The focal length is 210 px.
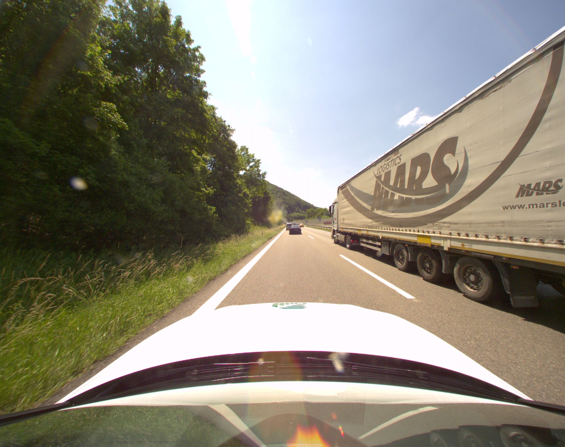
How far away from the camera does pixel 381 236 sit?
7785 millimetres

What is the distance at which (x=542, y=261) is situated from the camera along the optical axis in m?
2.94

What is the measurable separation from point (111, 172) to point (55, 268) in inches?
120

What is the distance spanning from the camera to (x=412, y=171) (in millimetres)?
5927

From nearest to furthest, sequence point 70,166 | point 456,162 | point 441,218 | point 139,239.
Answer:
point 456,162 → point 441,218 → point 70,166 → point 139,239

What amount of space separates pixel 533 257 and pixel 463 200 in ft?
4.87

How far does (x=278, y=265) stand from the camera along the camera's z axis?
25.6ft

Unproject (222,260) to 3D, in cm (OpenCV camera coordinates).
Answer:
(-227, 134, 751)

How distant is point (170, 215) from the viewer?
8933 mm

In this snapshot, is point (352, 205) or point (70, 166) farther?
point (352, 205)

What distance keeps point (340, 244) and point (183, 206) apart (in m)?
10.8

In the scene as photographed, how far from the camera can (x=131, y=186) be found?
25.5 feet

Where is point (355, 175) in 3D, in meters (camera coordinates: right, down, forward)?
(3.55, -2.38, 10.84)

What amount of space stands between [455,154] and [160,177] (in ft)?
32.4

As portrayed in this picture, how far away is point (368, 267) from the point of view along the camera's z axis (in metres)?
7.26

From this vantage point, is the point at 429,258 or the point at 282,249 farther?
the point at 282,249

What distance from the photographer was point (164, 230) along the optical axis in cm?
1025

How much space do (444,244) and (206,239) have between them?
1346 centimetres

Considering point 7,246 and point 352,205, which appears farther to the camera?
point 352,205

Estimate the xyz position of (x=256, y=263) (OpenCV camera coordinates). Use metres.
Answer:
(-1.21, 1.62, 8.42)

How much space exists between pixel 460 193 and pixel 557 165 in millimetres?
1542

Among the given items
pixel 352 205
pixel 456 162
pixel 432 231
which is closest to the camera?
pixel 456 162

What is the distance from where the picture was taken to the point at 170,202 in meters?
9.27
